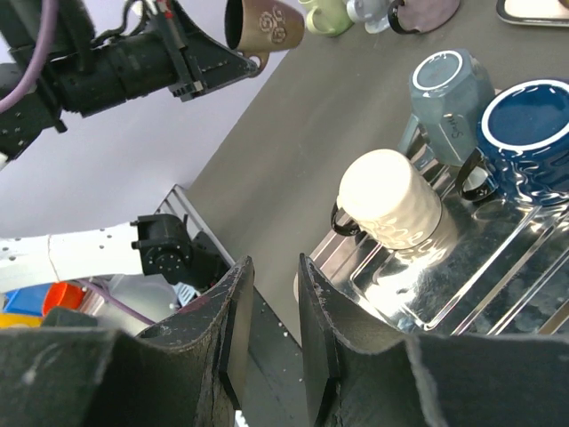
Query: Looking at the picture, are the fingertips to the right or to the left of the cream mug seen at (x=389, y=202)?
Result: left
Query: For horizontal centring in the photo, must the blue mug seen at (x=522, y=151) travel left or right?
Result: left
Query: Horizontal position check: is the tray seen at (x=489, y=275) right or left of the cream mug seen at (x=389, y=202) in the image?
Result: right
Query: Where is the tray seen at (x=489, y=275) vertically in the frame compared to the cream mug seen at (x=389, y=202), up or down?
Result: down
